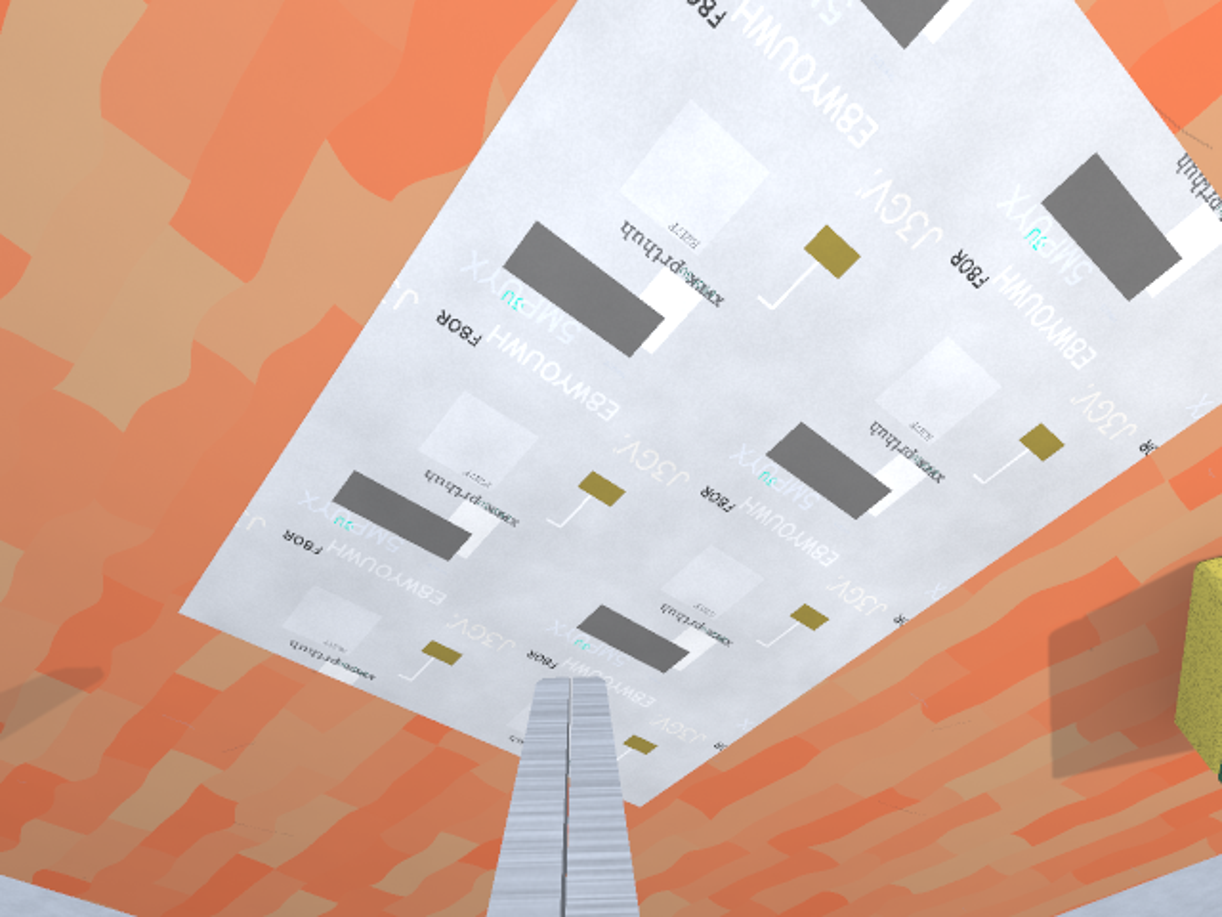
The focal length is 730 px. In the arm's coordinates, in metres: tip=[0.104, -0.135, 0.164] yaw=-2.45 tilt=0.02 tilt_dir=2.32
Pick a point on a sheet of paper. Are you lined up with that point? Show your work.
Sheet of paper: pixel (736, 365)
Spot straight below the gripper: (577, 417)
Error right in the picture ≈ 0.045 m
Error up in the picture ≈ 0.016 m
Picture right, in the arm's axes = (cos(yaw), sin(yaw)) = (cos(-2.45), sin(-2.45)) = (-0.770, -0.638)
Picture up, in the arm's axes = (-sin(yaw), cos(yaw)) = (0.638, -0.770)
Move = error right × picture right + error up × picture up = 0.045 × (-0.770, -0.638) + 0.016 × (0.638, -0.770) = (-0.024, -0.041) m
Goal = tip + move = (0.104, -0.135) + (-0.024, -0.041) = (0.080, -0.176) m
Distance to move = √((-0.024)² + (-0.041)²) = 0.048 m
Lined up (within 0.02 m)? 0.048 ≥ 0.02, so no
